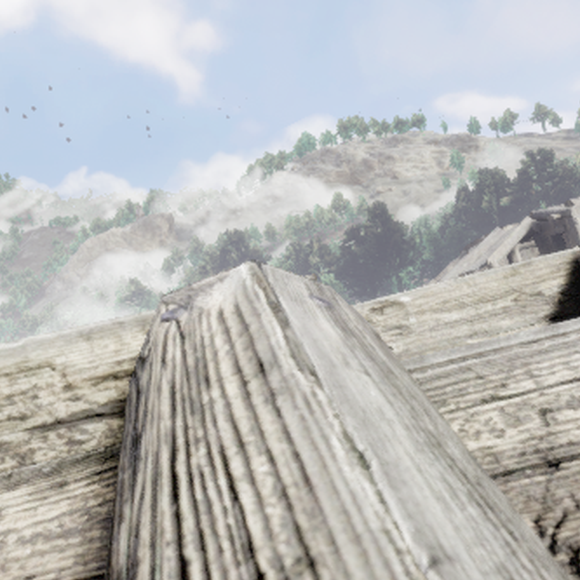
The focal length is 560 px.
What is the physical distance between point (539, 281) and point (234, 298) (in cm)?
336

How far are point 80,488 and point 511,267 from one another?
3.38 m

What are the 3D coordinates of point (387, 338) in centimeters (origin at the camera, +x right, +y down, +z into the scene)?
(62, 31, 375)

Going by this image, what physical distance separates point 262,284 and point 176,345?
19 cm

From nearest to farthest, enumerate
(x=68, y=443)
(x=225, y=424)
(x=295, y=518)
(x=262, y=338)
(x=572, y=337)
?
(x=295, y=518) → (x=225, y=424) → (x=262, y=338) → (x=68, y=443) → (x=572, y=337)

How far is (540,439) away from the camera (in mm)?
998

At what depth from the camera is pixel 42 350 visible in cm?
118

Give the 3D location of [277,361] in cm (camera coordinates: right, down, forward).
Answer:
(-2, 9, 74)

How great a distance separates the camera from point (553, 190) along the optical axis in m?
72.6

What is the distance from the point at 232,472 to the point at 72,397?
0.71 meters

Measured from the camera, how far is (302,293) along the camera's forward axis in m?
1.00

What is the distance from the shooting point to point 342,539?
48 centimetres

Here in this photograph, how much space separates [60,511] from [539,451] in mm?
834

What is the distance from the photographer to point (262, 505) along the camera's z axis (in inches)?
21.2

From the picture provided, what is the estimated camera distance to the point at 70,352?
119cm

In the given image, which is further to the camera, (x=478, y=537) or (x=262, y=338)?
(x=262, y=338)

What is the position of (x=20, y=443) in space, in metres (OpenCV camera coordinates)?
(-0.57, 0.32, 1.15)

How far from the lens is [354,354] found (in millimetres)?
827

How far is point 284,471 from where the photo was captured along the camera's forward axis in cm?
57

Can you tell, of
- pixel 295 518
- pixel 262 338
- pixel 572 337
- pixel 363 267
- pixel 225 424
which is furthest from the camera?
pixel 363 267

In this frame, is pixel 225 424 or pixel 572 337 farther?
pixel 572 337

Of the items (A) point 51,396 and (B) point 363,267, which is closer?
(A) point 51,396

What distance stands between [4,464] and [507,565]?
1.01m
